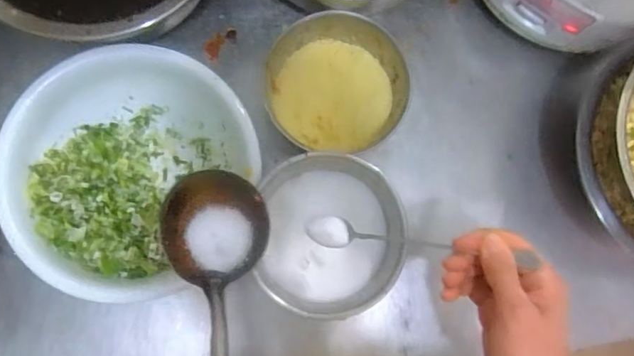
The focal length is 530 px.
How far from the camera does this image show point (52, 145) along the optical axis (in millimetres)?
552

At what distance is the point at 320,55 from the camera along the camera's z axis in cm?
59.4

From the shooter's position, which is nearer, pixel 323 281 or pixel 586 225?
pixel 323 281

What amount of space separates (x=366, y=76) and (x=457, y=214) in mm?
185

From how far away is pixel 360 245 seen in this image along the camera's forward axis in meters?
0.55

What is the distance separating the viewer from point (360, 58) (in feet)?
1.95

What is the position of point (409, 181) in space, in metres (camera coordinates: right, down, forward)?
(0.104, 0.004, 0.600)

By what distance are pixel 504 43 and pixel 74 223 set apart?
0.52 metres

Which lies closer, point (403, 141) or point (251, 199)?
point (251, 199)

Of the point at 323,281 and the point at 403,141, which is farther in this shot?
the point at 403,141

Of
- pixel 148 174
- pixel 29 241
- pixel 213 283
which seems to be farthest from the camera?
pixel 148 174

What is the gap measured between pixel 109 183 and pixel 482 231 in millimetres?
379

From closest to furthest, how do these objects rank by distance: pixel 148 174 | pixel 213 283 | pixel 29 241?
1. pixel 213 283
2. pixel 29 241
3. pixel 148 174

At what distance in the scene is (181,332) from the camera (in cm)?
58.1

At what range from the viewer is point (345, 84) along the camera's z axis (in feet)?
1.94

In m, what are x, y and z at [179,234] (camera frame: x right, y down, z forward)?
(-0.118, 0.048, 0.455)

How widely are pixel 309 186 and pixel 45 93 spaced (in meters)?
0.28

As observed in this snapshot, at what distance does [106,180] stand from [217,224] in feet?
0.55

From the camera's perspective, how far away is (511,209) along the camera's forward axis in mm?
611

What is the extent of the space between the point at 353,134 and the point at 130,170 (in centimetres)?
24.6

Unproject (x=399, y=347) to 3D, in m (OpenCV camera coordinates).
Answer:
(0.090, 0.184, 0.578)

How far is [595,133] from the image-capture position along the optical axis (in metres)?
0.56

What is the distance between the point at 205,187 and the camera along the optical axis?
46.4 centimetres
